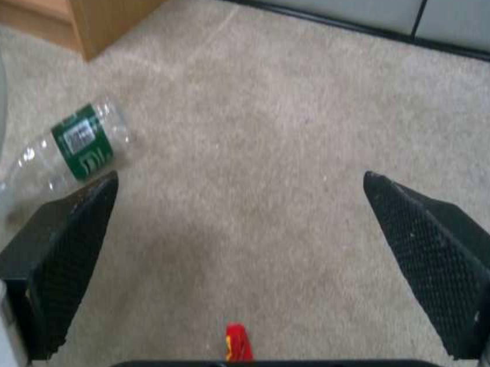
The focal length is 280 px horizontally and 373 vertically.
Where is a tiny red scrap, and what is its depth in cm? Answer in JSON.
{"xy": [236, 340], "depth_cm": 24.4}
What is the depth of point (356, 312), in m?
0.255
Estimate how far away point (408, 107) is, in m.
0.422
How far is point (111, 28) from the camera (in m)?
0.583
